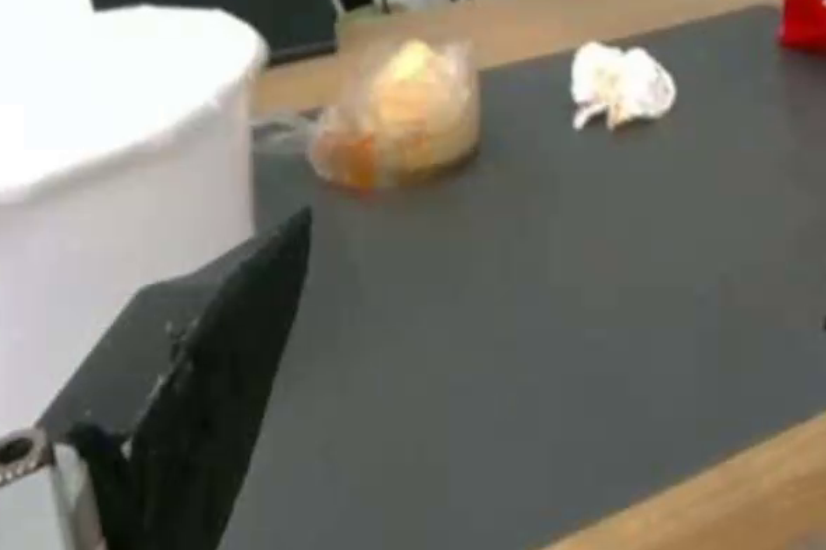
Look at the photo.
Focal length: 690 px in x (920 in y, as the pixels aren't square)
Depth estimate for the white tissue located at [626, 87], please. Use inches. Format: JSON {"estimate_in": 17.5}
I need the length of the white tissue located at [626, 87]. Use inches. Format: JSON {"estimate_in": 2.7}
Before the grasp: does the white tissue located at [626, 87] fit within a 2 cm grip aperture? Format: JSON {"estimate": false}
